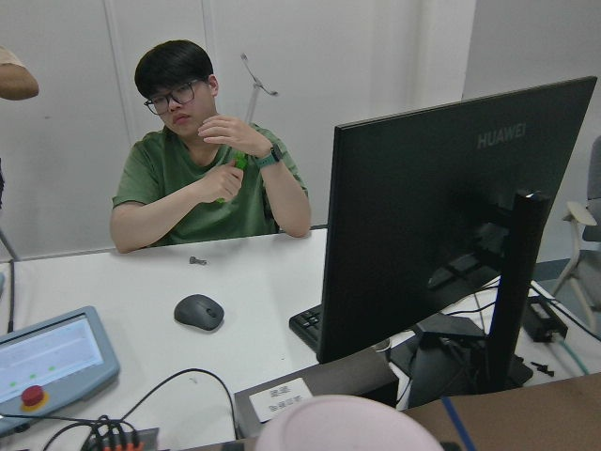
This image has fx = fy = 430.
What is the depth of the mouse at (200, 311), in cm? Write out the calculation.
Actual size ~ 9.8 cm
Endpoints: (176, 304), (222, 318)
Apparent size = sqrt((222 - 176)**2 + (318 - 304)**2) = 48 px
Distance from the camera = focal length * actual size / apparent size = 430 * 9.8 / 48 = 87.8 cm
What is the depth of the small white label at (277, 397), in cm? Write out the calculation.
Actual size ~ 8.0 cm
Endpoints: (254, 410), (305, 384)
Apparent size = sqrt((305 - 254)**2 + (410 - 384)**2) = 57 px
Distance from the camera = focal length * actual size / apparent size = 430 * 8.0 / 57 = 60.4 cm
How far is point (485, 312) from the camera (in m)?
0.856
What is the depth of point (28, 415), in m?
0.620
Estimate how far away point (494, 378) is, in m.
0.632
